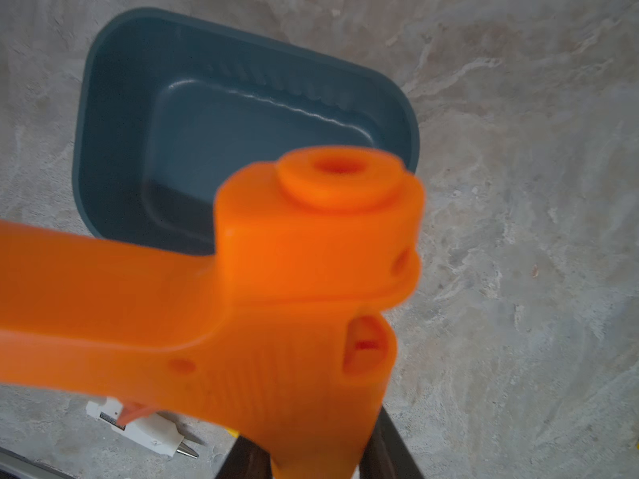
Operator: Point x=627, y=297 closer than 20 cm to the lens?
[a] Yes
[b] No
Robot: [b] No
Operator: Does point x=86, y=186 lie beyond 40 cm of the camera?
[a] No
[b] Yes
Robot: [a] No
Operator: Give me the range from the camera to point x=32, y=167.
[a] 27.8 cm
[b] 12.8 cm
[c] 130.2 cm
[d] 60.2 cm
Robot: [a] 27.8 cm
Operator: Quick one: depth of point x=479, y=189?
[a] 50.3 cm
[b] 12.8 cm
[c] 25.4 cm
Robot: [c] 25.4 cm
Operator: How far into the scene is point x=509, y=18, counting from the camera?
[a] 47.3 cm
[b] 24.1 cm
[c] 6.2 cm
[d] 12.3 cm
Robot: [b] 24.1 cm
